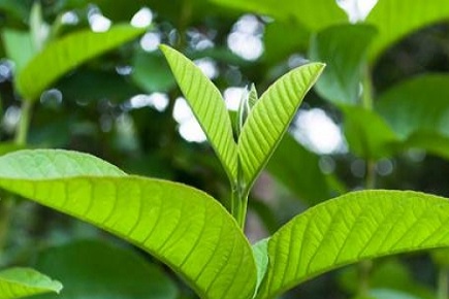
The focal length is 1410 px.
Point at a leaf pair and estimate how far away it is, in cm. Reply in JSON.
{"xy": [256, 122], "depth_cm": 49.9}
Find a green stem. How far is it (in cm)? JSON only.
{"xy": [24, 123], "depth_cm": 68.4}
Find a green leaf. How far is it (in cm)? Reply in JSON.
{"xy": [102, 286], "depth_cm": 68.9}
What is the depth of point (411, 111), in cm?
76.1
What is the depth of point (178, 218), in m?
0.477
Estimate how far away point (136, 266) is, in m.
0.692
